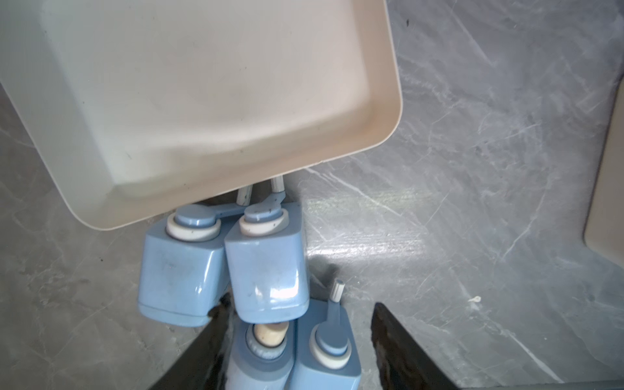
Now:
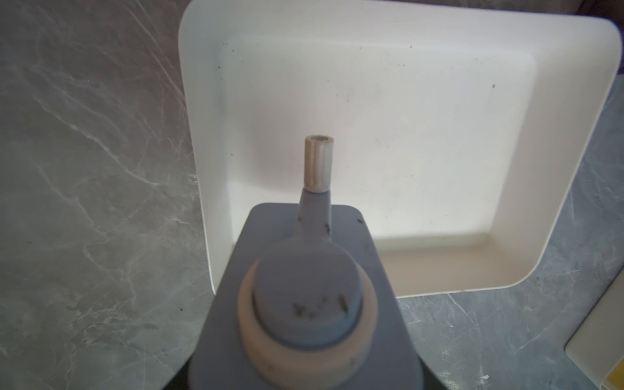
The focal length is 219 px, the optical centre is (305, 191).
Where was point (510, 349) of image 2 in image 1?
[492, 254]
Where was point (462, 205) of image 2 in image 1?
[322, 83]
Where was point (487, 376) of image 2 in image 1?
[478, 298]
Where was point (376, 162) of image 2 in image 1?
[205, 67]
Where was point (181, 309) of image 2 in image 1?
[101, 260]
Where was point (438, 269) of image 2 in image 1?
[309, 157]
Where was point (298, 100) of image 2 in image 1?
[112, 35]
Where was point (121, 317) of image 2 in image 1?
[59, 275]
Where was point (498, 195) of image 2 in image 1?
[361, 59]
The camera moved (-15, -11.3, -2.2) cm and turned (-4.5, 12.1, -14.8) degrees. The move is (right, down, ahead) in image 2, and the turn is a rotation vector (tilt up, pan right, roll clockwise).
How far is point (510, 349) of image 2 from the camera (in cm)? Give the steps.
Match in image 1: (492, 254)
Lens distortion: small, but non-square pixels can throw off triangulation
Depth by eye: about 29.3 cm
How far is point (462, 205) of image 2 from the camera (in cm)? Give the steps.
Match in image 1: (322, 83)
Lens distortion: small, but non-square pixels can throw off triangulation
Depth by eye: about 20.7 cm
